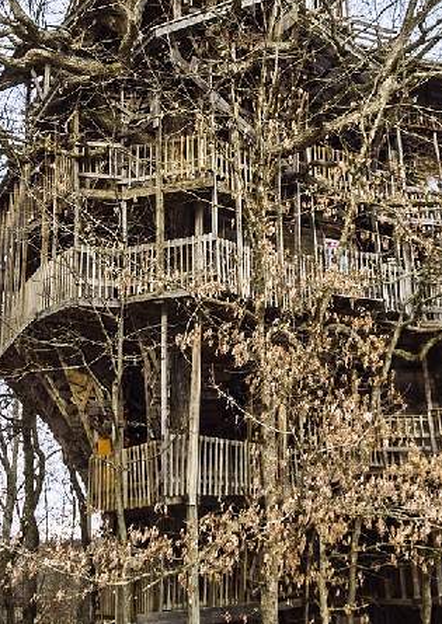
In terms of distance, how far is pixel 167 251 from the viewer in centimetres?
2164

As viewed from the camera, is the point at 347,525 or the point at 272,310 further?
the point at 272,310

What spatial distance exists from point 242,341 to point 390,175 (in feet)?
27.8

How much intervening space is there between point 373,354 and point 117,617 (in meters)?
9.25

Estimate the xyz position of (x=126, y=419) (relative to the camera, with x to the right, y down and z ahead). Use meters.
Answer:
(-2.30, 2.61, 24.66)

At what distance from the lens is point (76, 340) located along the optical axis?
71.6 feet

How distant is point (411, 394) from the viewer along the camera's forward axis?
89.6 feet

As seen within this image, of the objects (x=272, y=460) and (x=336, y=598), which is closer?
(x=272, y=460)

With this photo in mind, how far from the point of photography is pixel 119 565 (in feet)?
63.3

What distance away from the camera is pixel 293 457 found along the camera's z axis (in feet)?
53.6

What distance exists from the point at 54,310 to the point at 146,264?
221cm

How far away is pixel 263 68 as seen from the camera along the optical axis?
16085mm

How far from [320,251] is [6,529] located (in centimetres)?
1122

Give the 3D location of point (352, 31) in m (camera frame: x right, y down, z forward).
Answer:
(3.09, -6.55, 22.34)

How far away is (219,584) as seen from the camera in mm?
21577

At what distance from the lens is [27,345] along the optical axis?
22674 mm

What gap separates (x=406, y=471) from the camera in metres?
16.0

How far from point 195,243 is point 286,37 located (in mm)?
4959

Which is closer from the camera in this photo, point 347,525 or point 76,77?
point 347,525

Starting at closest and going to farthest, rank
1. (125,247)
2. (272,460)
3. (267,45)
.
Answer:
(272,460)
(267,45)
(125,247)

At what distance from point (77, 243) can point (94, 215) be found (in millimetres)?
2660

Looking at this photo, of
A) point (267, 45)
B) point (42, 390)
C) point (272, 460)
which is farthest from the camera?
point (42, 390)

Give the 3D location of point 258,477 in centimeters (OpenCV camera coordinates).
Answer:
(56, 239, 1476)
